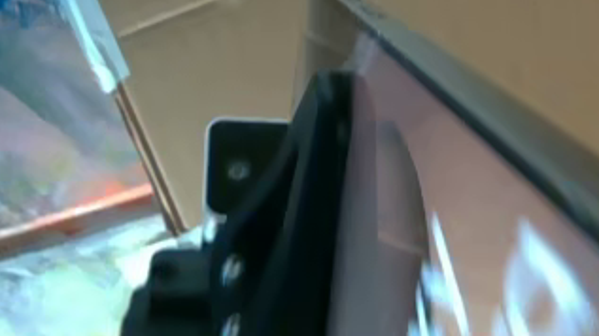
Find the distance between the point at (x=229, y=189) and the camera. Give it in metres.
0.213m
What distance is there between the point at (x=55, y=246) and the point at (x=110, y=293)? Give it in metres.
0.095m
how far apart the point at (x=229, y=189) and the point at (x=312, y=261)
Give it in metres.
0.094m
